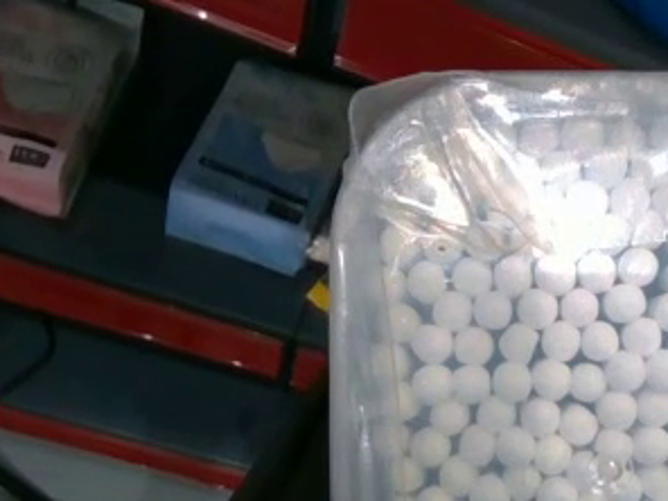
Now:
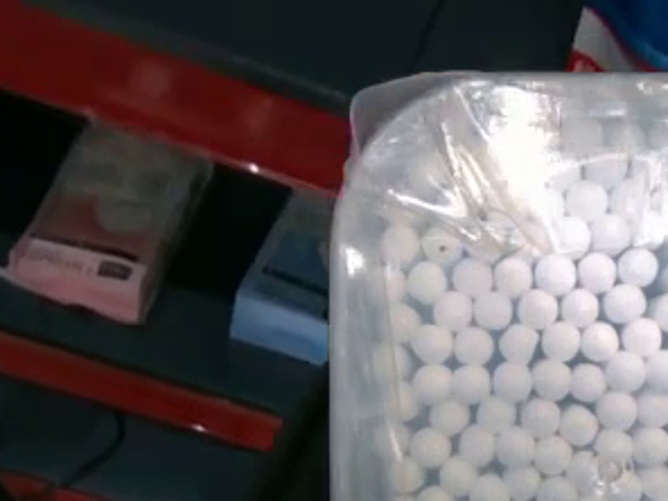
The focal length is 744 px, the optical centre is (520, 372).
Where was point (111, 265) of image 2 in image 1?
[25, 150]
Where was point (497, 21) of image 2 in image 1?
out of view
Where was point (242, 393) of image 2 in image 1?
[181, 296]
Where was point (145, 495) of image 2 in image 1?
[82, 410]
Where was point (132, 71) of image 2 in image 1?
out of view
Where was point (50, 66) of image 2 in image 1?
out of view
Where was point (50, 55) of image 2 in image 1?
out of view
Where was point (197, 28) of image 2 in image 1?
out of view
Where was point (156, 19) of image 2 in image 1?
out of view
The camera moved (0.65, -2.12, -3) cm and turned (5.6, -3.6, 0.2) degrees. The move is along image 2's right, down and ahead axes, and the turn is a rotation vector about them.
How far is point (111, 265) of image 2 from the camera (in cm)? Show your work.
Same point in image 1: (25, 150)
Lens distortion: small
Corrected for the turn = (25, 150) rotated by (-5.6, 3.6, -0.2) degrees = (100, 236)
Parallax in y = 236 - 265 = -29 px
Pixels from centre = 236 - 372 = -136 px
Depth = (focal length * move down - pixels from centre * move ahead) / parallax = (744 * (-2.12) - (-136) * (-3)) / (-29) = (-1577.28 - 408) / (-29) = -1985.28 / (-29) = 68.5 cm
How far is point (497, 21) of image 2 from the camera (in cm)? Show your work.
Same point in image 1: out of view, so can't triangulate
Estimated depth ≈ 37.4 cm
